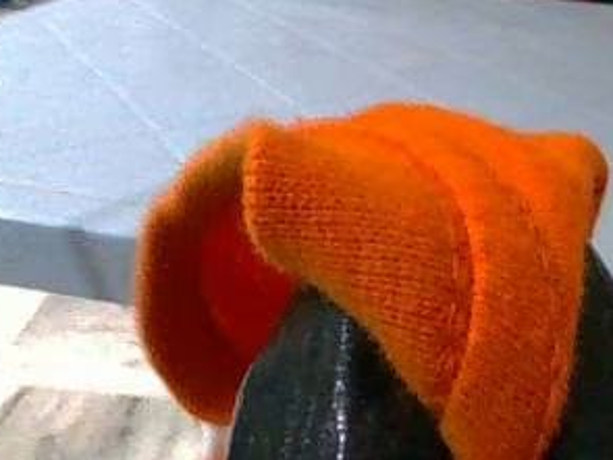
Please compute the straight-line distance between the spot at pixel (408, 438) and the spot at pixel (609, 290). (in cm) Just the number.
2.4
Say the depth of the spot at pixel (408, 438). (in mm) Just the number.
58
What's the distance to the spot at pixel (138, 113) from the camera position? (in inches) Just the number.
22.3
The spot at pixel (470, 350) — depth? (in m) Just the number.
0.059
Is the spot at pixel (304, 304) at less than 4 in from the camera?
Yes
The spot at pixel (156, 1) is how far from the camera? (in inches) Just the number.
34.4
